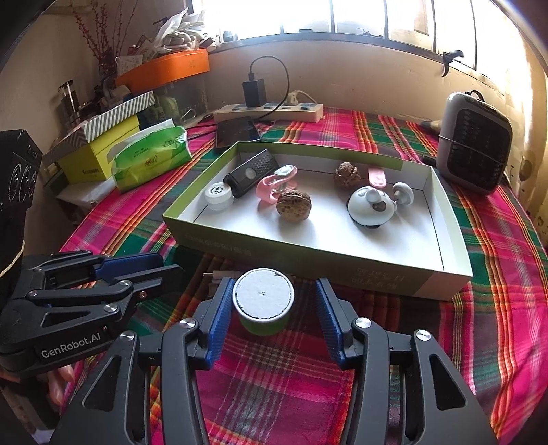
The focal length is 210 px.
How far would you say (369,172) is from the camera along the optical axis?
0.198 m

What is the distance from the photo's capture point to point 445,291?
0.108m

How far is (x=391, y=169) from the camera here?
0.204 m

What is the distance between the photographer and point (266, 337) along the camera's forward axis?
0.403ft

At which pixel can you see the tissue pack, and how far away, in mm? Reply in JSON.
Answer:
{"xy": [150, 159], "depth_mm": 268}

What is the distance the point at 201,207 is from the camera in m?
0.206

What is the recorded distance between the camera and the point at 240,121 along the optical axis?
391 millimetres

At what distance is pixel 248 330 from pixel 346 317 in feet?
0.213

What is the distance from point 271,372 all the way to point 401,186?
0.195 m

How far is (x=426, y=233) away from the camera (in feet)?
0.530

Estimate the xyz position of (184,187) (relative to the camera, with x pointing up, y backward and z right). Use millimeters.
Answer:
(56, -258, -116)

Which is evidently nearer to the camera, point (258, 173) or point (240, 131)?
point (258, 173)

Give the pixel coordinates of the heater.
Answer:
(476, 140)

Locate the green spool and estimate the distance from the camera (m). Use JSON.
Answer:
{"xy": [263, 302], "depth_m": 0.112}

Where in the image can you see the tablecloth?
[496,307]

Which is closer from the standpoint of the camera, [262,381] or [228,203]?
[262,381]

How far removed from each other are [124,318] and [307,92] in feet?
1.986

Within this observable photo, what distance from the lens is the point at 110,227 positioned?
219 millimetres

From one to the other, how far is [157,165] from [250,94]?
10.81 inches

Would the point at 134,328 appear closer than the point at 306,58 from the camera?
Yes

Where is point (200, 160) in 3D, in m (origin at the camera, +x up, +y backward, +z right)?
(0.109, -0.304, -0.112)

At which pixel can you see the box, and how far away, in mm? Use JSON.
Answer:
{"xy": [441, 263], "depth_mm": 137}
